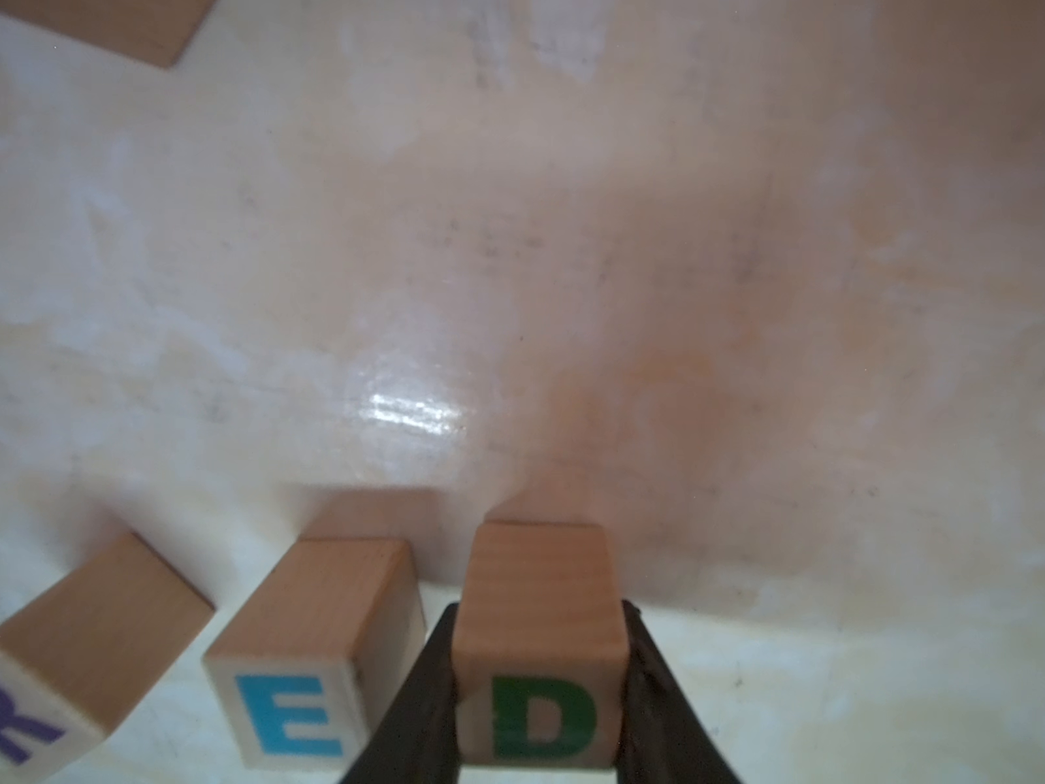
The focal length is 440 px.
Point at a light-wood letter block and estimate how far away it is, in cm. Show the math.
Pixel: (541, 646)
Edge pixels: (452, 642), (628, 647)
Size in the image = √((628 - 452)² + (647 - 642)²) = 176 px
Real size ≈ 2.9 cm
Depth = focal length × real size / size in the image = 440 × 2.9 / 176 = 7.2 cm
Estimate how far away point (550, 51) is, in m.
0.071
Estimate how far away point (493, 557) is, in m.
0.090
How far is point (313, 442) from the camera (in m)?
0.097
